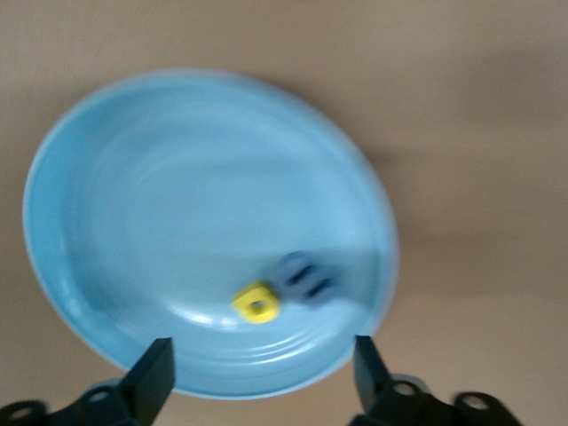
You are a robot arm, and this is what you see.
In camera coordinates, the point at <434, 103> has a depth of 17 cm.
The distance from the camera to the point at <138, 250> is 21 cm.
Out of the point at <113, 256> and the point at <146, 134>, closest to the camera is the point at <146, 134>.
